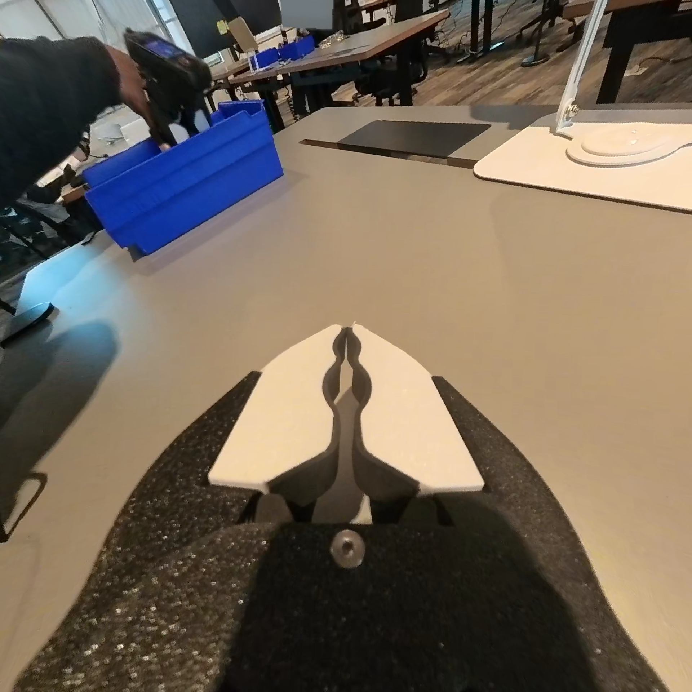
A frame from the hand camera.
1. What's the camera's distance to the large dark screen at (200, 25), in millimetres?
4298 mm.
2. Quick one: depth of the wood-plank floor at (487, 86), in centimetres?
287 cm.
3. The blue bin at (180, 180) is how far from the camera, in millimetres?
421 mm.
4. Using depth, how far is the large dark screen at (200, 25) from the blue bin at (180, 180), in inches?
246 in.
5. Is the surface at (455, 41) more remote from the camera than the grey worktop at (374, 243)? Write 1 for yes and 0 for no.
1
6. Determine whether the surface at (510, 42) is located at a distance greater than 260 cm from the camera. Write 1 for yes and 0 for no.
1
